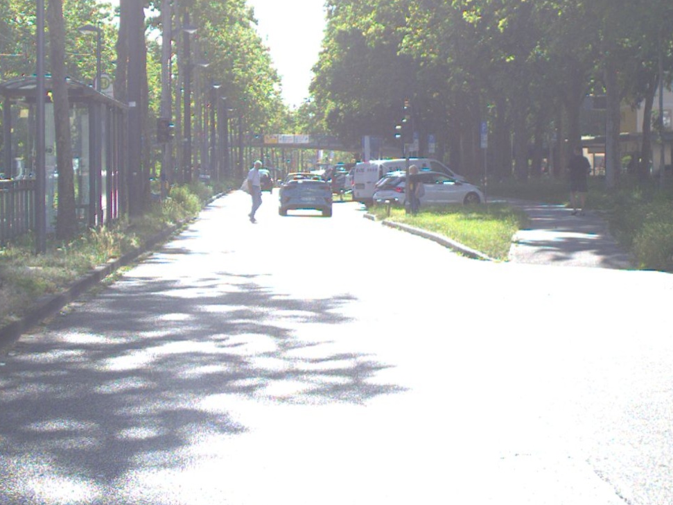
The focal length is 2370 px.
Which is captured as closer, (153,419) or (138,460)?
(138,460)

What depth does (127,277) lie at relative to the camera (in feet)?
103

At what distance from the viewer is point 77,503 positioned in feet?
35.6

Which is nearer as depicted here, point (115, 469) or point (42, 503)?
point (42, 503)

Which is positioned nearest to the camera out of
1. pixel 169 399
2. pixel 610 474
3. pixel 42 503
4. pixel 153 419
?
pixel 42 503

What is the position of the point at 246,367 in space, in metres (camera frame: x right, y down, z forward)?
(-0.68, 0.86, 17.89)

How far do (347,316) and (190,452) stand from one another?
11227 mm

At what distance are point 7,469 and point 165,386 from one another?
4.51 metres

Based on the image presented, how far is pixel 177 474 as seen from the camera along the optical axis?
468 inches

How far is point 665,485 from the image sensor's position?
37.9 feet

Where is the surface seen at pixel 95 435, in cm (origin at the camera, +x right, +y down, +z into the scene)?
(-137, 103, 1353)

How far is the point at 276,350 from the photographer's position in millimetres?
19374

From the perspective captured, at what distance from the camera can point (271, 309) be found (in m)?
25.3

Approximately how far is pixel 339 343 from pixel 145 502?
942 cm

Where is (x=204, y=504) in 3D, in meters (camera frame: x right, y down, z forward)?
(-0.60, 1.14, 10.85)

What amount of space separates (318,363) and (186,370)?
1.12 m

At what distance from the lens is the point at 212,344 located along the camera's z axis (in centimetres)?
2025

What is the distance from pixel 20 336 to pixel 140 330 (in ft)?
8.93

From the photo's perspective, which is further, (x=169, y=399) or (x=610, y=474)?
(x=169, y=399)

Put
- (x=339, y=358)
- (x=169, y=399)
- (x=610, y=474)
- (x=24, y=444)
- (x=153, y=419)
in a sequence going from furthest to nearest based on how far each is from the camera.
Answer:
(x=339, y=358) > (x=169, y=399) > (x=153, y=419) > (x=24, y=444) > (x=610, y=474)

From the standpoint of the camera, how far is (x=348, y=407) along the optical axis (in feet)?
49.4

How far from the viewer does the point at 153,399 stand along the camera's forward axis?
610 inches

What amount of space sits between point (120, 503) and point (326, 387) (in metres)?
5.52
